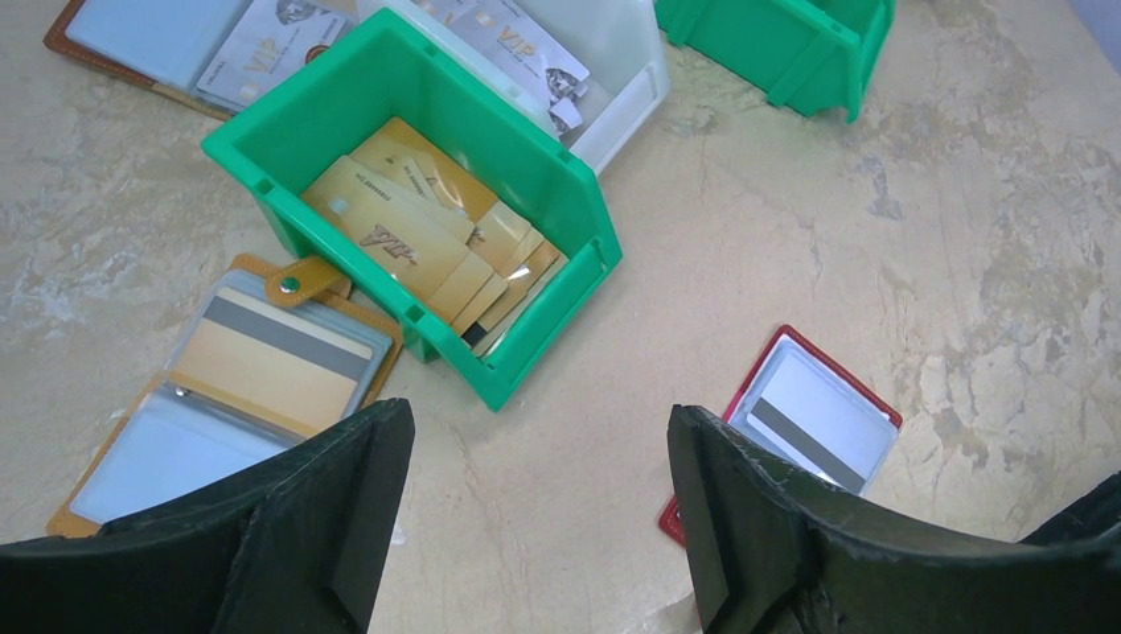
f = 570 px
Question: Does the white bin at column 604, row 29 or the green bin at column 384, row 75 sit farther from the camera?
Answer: the white bin

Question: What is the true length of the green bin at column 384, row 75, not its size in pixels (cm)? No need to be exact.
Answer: about 18 cm

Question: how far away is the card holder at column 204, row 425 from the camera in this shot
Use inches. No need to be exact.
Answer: about 11 in

